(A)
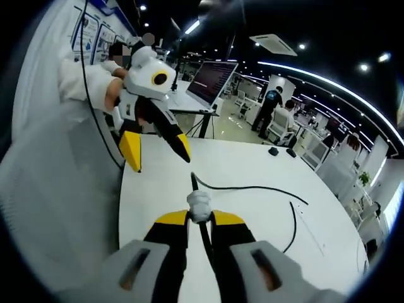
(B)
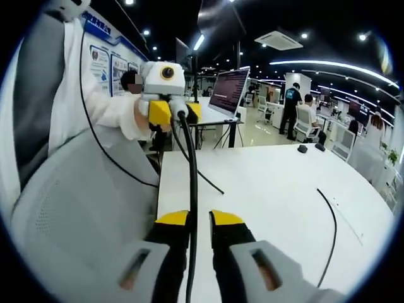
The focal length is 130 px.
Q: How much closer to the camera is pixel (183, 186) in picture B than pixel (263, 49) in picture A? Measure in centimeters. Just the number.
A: 260.1
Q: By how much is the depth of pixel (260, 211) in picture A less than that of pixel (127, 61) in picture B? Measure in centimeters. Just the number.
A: 189.0
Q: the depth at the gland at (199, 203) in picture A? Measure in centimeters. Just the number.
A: 11.7
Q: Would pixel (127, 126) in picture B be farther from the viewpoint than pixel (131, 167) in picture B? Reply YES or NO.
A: NO
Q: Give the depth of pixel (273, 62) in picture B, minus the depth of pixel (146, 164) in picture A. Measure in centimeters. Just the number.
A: 336.8
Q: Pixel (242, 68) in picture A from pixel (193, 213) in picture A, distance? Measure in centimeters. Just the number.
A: 627.5
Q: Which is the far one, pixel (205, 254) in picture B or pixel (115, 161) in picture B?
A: pixel (115, 161) in picture B
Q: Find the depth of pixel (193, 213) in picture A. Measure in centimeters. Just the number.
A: 11.1
